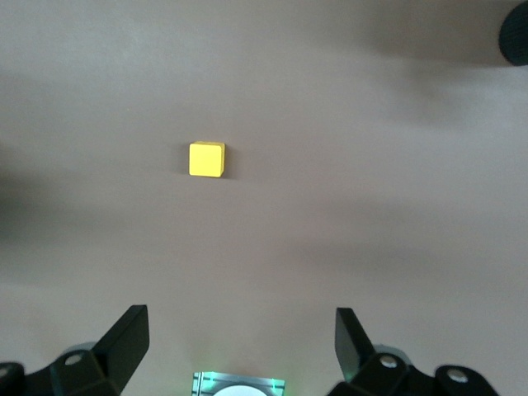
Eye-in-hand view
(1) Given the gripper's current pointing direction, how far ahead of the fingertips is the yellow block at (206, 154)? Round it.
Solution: 14 inches from the fingertips.
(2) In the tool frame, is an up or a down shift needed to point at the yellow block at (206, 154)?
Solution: The gripper should go up.
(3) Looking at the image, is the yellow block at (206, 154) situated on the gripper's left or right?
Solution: Left, judging by the image.
